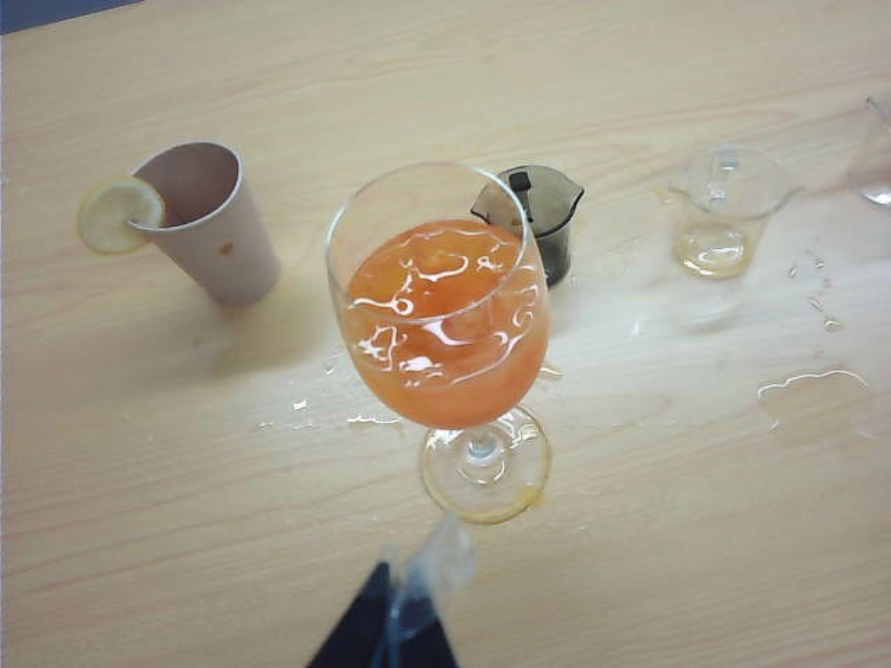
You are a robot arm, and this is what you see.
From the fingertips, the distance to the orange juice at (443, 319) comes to 110mm.
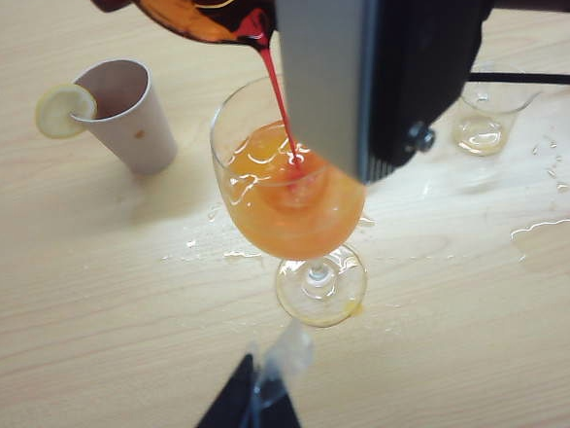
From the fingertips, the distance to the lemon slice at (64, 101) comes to 344mm.
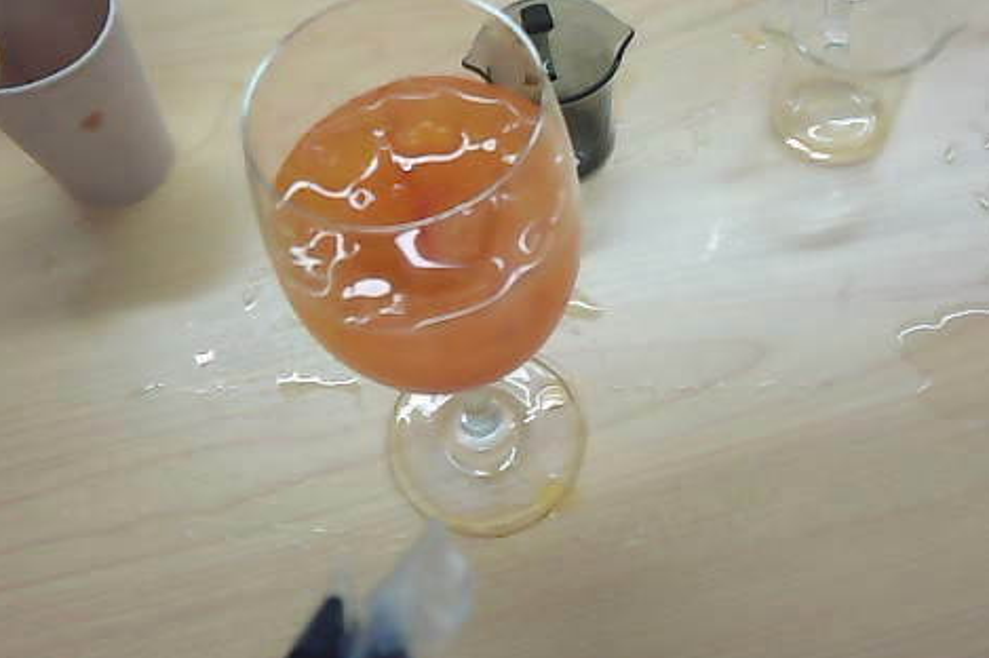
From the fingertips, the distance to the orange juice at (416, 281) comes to 113mm.
